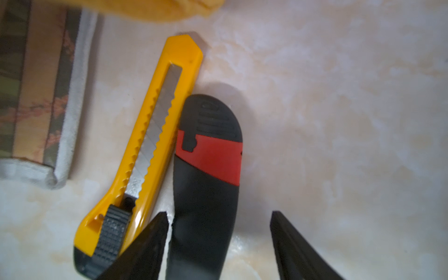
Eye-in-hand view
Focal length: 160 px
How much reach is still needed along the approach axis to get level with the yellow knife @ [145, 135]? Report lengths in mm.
24
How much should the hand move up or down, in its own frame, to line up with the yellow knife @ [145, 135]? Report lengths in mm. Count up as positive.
44
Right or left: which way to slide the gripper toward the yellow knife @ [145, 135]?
left
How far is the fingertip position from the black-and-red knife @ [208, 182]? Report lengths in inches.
1.1
